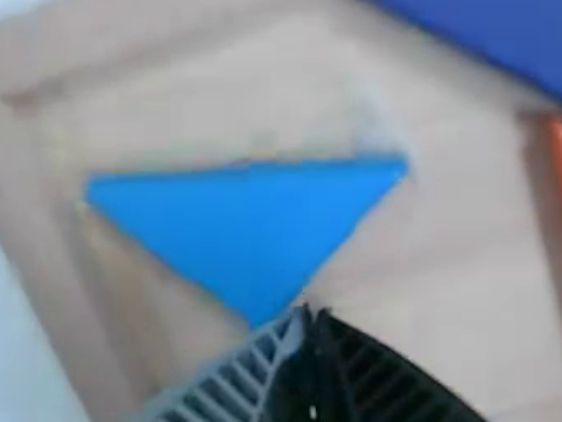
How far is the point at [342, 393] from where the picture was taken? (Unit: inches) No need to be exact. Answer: Roughly 4 inches.
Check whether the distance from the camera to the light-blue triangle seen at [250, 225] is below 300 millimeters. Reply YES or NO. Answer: YES.
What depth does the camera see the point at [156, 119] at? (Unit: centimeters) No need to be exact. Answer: Roughly 11 centimeters.
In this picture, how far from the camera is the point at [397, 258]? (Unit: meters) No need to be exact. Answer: Roughly 0.12 meters.
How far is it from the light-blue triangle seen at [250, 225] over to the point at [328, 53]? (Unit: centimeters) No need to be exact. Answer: Roughly 3 centimeters.
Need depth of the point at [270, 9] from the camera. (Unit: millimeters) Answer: Roughly 104 millimeters.
